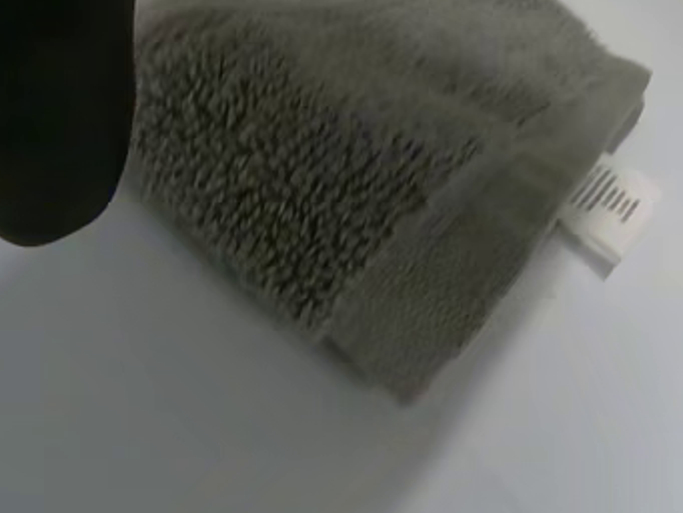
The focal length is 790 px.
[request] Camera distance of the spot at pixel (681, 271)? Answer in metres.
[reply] 0.297
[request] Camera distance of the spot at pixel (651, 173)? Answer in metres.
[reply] 0.327
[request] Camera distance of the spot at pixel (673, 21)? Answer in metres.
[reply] 0.441
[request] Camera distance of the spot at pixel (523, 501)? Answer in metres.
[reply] 0.209
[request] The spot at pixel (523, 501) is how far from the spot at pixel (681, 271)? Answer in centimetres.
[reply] 13.4
